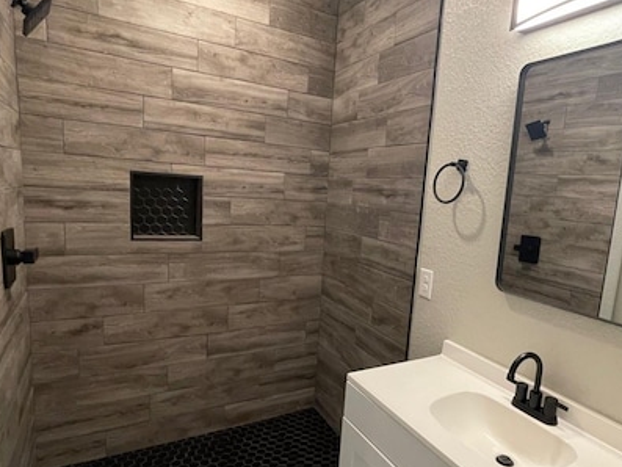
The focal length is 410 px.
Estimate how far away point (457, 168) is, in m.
1.625
